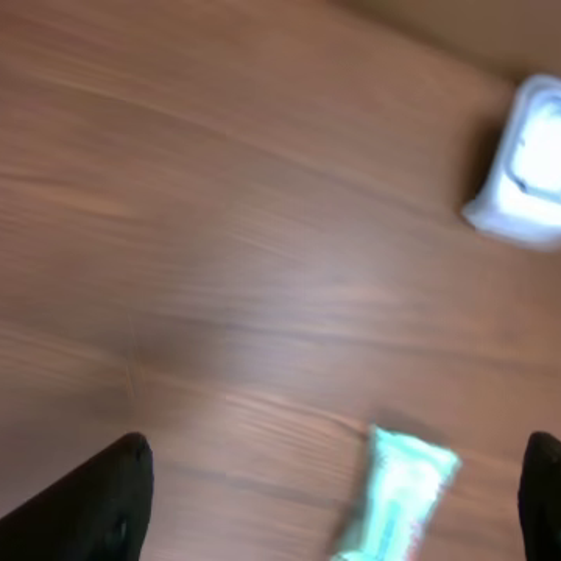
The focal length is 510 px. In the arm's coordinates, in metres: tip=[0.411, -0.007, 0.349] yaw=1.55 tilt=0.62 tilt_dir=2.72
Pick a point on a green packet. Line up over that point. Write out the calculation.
Green packet: at (413, 466)
Spot straight below the gripper: (216, 364)
Gap right in the image ≈ 0.174 m
Gap up in the image ≈ -0.090 m
Image right, in the arm's axes = (cos(yaw), sin(yaw)) = (cos(1.55), sin(1.55)) = (0.021, 1.000)
Image up, in the arm's axes = (-sin(yaw), cos(yaw)) = (-1.000, 0.021)
Move = gap right × image right + gap up × image up = 0.174 × (0.021, 1.000) + (-0.090) × (-1.000, 0.021) = (0.094, 0.172) m
Goal = tip + move = (0.411, -0.007) + (0.094, 0.172) = (0.505, 0.165) m
Distance to move = √(0.094² + 0.172²) = 0.196 m
Lined up before moving (within 0.02 m)? 0.196 ≥ 0.02, so no
